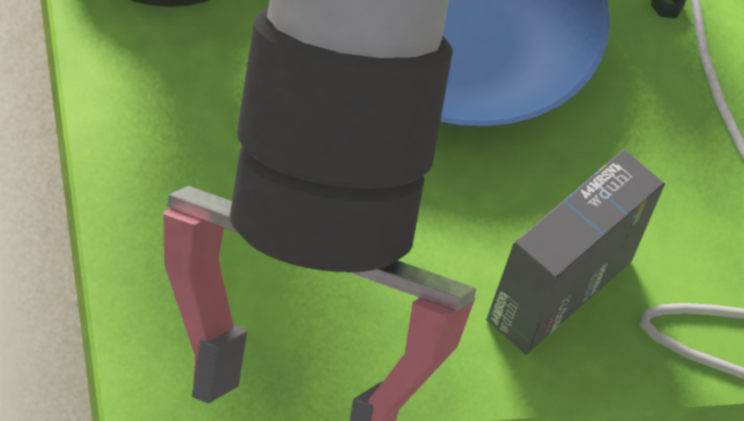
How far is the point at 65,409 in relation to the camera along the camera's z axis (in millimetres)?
2032

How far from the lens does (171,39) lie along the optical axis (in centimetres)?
144.1

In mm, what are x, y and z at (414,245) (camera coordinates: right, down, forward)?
(21, 17, 1393)

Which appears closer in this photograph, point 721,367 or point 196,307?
point 196,307

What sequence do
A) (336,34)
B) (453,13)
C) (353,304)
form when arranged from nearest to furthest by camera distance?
(336,34) → (353,304) → (453,13)

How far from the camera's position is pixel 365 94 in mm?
1010

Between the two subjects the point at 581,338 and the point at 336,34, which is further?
the point at 581,338

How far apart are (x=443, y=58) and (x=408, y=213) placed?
0.061m

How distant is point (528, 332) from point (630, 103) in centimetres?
17.1

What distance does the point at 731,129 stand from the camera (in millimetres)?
1460

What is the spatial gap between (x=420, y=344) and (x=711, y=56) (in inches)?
19.36

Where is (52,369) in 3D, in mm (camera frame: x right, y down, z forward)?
(-234, 117, 2049)

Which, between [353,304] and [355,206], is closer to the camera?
[355,206]

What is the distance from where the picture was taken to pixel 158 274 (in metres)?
1.361

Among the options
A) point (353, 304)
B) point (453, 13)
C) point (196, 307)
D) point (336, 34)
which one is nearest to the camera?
point (336, 34)

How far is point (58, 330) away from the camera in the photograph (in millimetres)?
2068

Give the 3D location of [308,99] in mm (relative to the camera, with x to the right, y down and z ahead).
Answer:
(-23, -40, 1013)

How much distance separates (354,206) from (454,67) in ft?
1.426

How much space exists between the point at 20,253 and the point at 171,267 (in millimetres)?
1026

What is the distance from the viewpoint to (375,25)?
1.006 m

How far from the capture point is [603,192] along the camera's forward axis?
1.341 m

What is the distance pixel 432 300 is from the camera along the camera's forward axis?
3.425 feet

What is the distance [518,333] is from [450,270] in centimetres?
5.2
